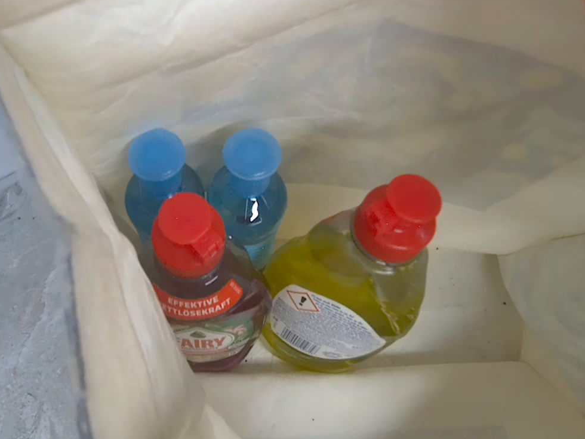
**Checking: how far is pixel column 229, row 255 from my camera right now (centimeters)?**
17.6 cm

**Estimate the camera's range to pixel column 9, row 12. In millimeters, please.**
96 mm

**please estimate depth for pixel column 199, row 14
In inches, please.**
5.5 in

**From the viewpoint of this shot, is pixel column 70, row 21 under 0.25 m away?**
yes

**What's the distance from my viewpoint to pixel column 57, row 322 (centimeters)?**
30.6 cm

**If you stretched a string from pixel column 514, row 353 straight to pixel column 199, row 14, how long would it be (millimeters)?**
348 mm

